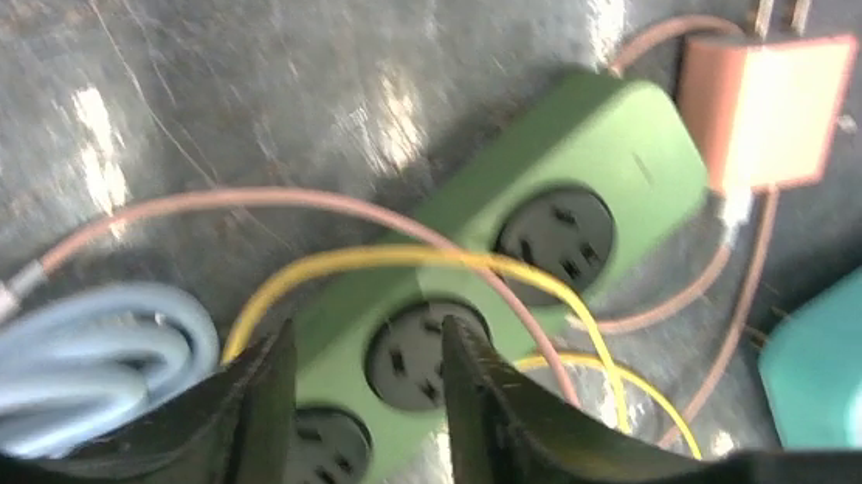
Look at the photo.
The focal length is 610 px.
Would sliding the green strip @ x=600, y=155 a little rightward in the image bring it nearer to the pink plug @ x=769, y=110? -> Yes
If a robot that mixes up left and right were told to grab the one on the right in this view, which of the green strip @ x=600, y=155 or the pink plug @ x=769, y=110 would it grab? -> The green strip
